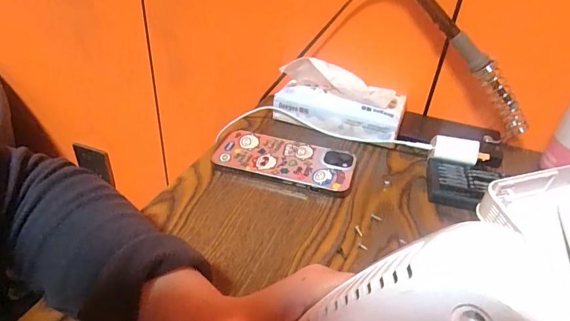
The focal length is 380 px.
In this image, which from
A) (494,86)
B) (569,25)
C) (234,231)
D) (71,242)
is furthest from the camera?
(569,25)

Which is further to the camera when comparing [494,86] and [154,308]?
[494,86]

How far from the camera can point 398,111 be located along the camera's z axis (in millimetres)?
452

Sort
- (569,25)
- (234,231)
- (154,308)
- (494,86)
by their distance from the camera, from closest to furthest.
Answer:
(154,308), (234,231), (494,86), (569,25)

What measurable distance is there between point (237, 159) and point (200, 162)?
41 millimetres

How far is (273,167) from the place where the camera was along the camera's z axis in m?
0.40

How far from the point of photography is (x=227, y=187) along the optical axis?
1.248ft

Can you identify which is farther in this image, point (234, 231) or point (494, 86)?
point (494, 86)

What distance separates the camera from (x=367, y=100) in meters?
0.44

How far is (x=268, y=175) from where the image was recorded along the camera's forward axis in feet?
1.27

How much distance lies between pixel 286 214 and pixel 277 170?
0.181 ft

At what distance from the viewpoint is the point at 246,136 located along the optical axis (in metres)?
0.44

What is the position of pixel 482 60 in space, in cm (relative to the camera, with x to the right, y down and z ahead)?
(20.7, -10.5, 40.2)

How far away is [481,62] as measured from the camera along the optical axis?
1.320 feet

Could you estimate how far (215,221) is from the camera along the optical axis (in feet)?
1.11

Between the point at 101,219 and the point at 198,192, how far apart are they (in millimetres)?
126

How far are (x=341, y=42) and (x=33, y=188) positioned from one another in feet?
1.27

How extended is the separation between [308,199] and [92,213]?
191 mm

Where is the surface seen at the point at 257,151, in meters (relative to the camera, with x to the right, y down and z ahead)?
(-0.030, -0.010, 0.418)

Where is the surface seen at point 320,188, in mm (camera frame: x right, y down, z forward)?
(34, 28, 375)

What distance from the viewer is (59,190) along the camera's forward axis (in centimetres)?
26.2

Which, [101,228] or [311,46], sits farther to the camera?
[311,46]

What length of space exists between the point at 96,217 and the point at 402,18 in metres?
0.40
